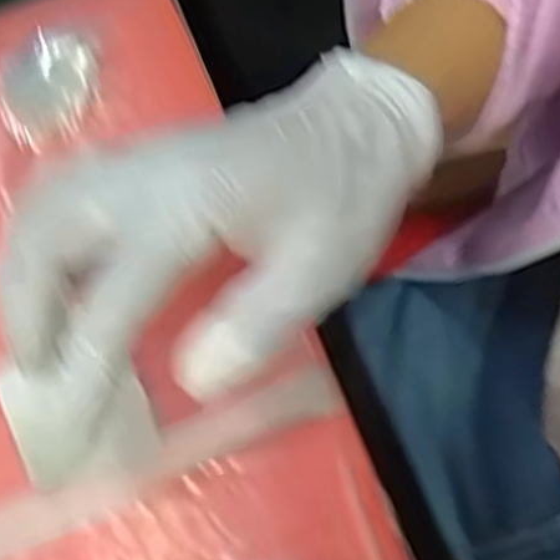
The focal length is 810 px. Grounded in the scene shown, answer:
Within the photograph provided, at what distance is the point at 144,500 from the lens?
286mm

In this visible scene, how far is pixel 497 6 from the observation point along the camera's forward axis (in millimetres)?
292

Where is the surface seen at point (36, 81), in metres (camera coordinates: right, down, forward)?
(-0.103, -0.084, 0.356)

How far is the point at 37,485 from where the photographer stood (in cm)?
28.8

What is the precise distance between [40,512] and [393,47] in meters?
0.211

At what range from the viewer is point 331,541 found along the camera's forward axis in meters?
0.281

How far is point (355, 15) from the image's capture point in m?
0.352

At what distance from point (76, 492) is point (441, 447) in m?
0.214

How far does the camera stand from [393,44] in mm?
306

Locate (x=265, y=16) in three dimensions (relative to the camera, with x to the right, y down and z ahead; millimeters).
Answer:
(-8, -172, 548)

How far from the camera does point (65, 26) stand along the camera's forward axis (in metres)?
0.370

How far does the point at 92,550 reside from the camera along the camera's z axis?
28.1cm

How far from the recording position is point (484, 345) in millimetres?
425

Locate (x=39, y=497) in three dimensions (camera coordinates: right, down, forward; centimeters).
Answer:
(-8.5, 7.7, 28.7)
